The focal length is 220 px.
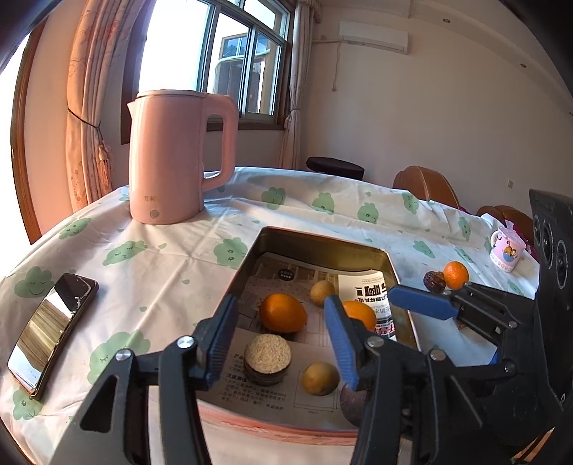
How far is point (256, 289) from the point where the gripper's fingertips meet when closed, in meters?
0.10

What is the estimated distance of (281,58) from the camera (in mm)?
1660

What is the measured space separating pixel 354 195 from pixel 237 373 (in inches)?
15.07

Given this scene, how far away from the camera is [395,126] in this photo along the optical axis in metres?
1.93

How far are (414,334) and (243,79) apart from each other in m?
1.97

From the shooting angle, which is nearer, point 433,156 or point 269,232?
point 269,232

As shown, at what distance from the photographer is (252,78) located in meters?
1.53

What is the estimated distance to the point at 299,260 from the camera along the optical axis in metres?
0.27

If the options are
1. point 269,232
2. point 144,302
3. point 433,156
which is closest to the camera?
point 144,302

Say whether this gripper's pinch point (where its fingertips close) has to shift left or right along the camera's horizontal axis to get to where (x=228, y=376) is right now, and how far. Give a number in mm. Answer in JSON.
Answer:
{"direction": "left", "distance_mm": 38}

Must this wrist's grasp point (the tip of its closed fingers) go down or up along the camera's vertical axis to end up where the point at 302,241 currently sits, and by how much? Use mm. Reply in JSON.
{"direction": "up", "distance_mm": 38}

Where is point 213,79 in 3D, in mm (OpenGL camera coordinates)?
(-473, 1168, -1167)

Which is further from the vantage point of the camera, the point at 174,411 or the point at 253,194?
the point at 253,194

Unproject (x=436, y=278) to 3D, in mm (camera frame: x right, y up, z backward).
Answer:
(213, -46, -241)

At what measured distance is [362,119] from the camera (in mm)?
2046

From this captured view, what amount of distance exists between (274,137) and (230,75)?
0.84 metres

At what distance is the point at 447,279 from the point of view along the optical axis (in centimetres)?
25.5

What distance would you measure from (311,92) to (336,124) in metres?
0.51

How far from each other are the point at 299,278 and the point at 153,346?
167 mm

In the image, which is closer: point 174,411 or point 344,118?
point 174,411

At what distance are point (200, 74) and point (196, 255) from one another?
1408 millimetres

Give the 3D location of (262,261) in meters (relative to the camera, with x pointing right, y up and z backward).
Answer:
(-0.021, -0.019, -0.256)

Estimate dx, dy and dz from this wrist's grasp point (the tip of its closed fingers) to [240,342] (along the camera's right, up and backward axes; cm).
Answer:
(-3.2, -4.5, -3.4)

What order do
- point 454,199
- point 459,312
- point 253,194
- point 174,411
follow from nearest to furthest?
point 174,411 < point 459,312 < point 253,194 < point 454,199

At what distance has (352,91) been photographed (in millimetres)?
1932

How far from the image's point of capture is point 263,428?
0.269ft

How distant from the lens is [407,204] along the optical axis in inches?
16.55
